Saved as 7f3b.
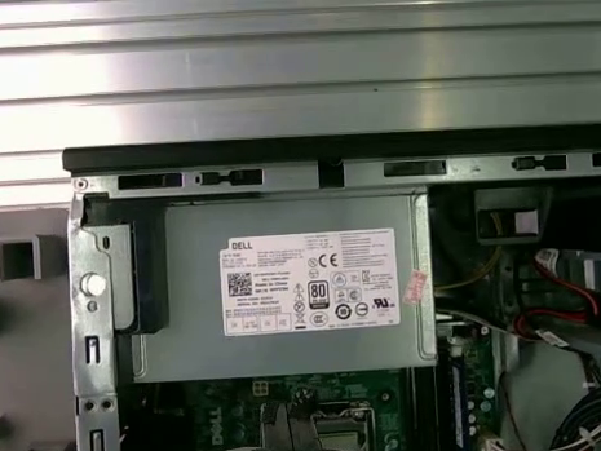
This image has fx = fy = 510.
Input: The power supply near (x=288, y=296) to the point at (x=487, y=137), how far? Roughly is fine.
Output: 4 inches
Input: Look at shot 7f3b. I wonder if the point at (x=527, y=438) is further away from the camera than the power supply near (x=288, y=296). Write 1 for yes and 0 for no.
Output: 1
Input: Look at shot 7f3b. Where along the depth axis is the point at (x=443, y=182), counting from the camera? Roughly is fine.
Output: 9 inches
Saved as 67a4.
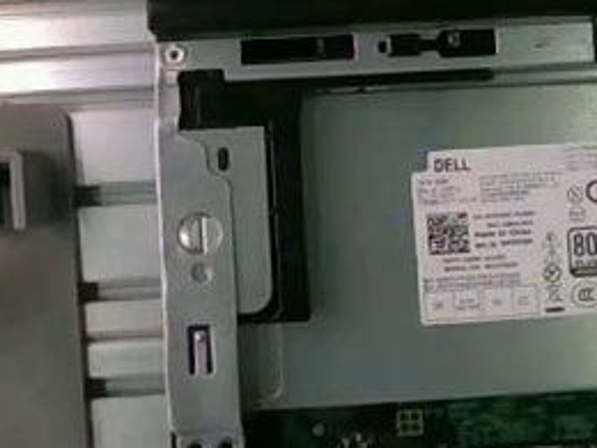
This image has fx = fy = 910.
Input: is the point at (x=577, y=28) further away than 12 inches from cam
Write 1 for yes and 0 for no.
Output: 0
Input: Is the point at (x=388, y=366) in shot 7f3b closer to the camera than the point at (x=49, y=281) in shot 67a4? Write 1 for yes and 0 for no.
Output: 1
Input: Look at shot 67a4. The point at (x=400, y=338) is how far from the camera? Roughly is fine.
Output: 9 inches
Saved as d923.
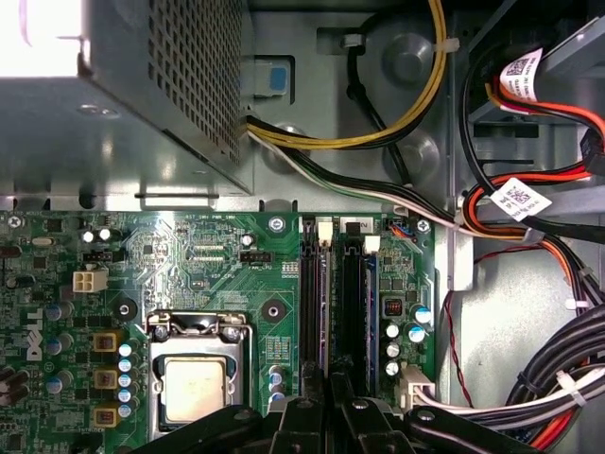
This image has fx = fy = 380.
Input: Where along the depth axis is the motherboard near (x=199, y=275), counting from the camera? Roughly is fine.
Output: 7 inches
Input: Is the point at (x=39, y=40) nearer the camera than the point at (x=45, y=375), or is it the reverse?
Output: the point at (x=39, y=40)
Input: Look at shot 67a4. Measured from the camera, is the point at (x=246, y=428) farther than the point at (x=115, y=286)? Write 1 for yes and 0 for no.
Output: 0
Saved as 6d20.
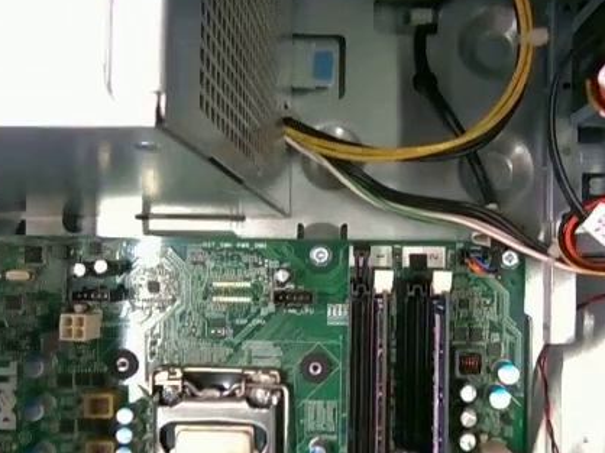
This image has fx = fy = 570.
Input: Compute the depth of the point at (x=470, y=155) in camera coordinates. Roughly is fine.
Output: 9 inches
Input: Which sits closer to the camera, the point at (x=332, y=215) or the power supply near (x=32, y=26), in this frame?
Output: the power supply near (x=32, y=26)
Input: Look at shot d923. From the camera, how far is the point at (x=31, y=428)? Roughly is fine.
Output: 7 inches
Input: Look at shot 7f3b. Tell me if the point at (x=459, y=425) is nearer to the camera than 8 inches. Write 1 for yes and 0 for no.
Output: 0
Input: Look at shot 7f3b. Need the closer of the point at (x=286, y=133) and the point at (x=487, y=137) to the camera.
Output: the point at (x=487, y=137)
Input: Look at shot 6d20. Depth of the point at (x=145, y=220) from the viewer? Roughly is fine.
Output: 9 inches
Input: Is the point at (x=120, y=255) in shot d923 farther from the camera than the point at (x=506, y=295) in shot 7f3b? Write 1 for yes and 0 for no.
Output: 0
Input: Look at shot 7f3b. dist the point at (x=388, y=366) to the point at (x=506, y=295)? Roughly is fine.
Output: 8 inches
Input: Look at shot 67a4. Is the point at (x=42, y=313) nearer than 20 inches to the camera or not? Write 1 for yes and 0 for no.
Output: 1
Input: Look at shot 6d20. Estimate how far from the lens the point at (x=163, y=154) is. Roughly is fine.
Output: 4 inches
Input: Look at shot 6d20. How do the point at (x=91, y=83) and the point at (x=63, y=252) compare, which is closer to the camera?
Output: the point at (x=91, y=83)
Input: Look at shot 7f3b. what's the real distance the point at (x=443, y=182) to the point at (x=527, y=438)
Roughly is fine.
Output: 11 inches
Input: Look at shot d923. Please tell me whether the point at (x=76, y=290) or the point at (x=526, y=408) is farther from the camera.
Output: the point at (x=76, y=290)
